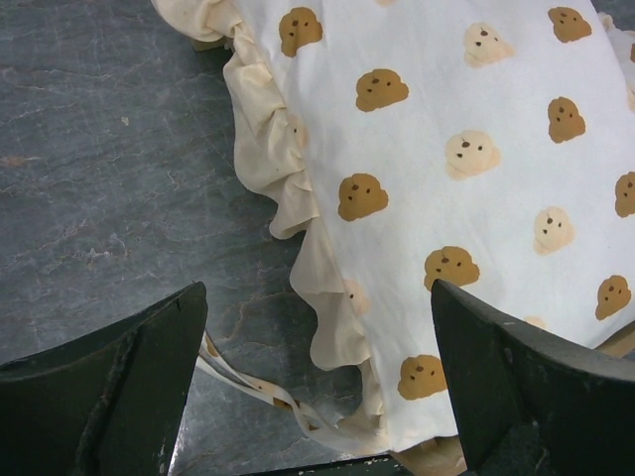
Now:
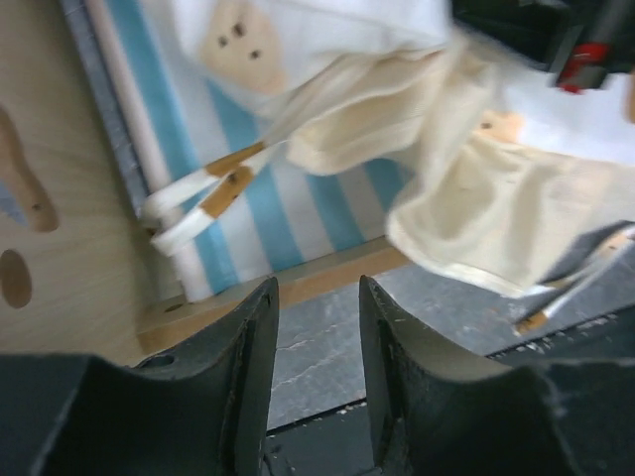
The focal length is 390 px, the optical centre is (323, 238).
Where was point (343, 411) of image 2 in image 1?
[369, 462]
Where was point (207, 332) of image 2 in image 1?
on the gripper
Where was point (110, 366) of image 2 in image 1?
on the gripper
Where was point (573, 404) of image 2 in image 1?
on the gripper
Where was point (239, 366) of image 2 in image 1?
on the gripper
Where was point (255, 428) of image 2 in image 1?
on the gripper
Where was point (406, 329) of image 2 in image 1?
on the gripper
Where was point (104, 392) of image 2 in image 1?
on the gripper
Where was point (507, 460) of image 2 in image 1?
on the gripper
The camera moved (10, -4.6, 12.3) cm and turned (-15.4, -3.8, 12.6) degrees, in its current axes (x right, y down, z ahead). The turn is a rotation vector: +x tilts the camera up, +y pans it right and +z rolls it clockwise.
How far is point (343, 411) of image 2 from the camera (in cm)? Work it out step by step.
In image 1: (369, 462)
Lens distortion: small
Without the rotation = (369, 462) rotated by (15.4, 3.8, -12.6) degrees = (422, 325)
Disparity in y = 325 - 411 = -86 px
Pixels from centre = 325 - 238 = 87 px
Depth = (focal length · move down - pixels from centre · move ahead) / disparity = (390 · (-4.6) - 87 · 12.3) / (-86) = (-1794 - 1070.1) / (-86) = -2864.1 / (-86) = 33.3 cm
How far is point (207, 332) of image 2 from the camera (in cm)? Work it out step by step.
In image 1: it moves with the camera, so can't triangulate
Depth ≈ 9.4 cm
